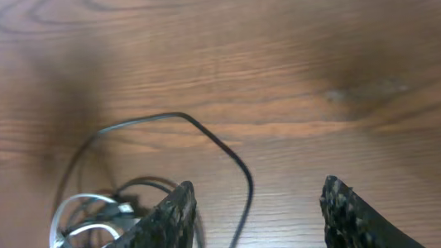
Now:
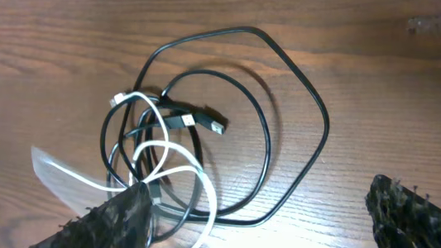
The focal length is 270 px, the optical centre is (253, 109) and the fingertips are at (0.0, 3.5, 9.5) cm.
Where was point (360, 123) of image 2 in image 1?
[300, 181]
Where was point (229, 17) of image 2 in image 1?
[185, 100]
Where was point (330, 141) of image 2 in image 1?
[277, 200]
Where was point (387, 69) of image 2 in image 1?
[315, 132]
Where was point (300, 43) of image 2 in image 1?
[245, 117]
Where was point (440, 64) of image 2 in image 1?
[354, 124]
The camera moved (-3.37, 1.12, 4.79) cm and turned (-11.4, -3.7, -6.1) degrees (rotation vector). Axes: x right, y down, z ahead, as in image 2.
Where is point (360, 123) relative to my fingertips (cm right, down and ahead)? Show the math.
Same point in image 1: (300, 181)
Lens distortion: small
With the camera's turn undone = (300, 181) rotated by (11.4, 3.7, 6.1) degrees = (311, 132)
Shift in x = 311 - 360 = -49 px
Pixels from centre = 311 - 253 = 58 px
Depth = (focal length * move right - pixels from centre * move ahead) / shift = (270 * (-3.37) - 58 * 4.79) / (-49) = (-909.9 - 277.82) / (-49) = -1187.72 / (-49) = 24.2 cm
Right of the camera = (x - centre x) * depth / focal length = (360 - 253) * 24.2 / 270 = 9.6 cm
Down from the camera = (y - centre y) * depth / focal length = (123 - 109) * 24.2 / 270 = 1.3 cm
Offset = (right, down, depth) - fingertips = (9.6, 1.3, 24.2) - (0.0, 3.5, 9.5) = (9.6, -2.2, 14.7) cm
If I closed now, would that point be between the fingertips? no
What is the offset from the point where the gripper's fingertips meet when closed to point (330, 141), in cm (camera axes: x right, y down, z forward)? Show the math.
Same point in image 1: (277, 200)
Lens distortion: small
With the camera's turn undone = (277, 200) rotated by (11.4, 3.7, 6.1) degrees = (287, 147)
Shift in x = 287 - 330 = -43 px
Pixels from centre = 287 - 253 = 34 px
Depth = (focal length * move right - pixels from centre * move ahead) / shift = (270 * (-3.37) - 34 * 4.79) / (-43) = (-909.9 - 162.86) / (-43) = -1072.76 / (-43) = 24.9 cm
Right of the camera = (x - centre x) * depth / focal length = (330 - 253) * 24.9 / 270 = 7.1 cm
Down from the camera = (y - centre y) * depth / focal length = (141 - 109) * 24.9 / 270 = 3.0 cm
Offset = (right, down, depth) - fingertips = (7.1, 3.0, 24.9) - (0.0, 3.5, 9.5) = (7.1, -0.5, 15.4) cm
If I closed now, would that point be between the fingertips? no
